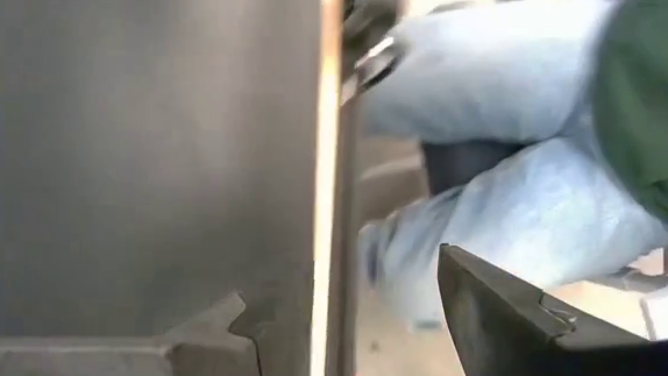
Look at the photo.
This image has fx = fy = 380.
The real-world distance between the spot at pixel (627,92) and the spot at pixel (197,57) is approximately 41.6 cm.
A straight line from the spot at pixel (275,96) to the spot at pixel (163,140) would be 6.8 cm long.
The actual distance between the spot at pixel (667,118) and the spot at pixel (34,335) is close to 51.7 cm.
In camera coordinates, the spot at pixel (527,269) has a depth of 42.7 cm.
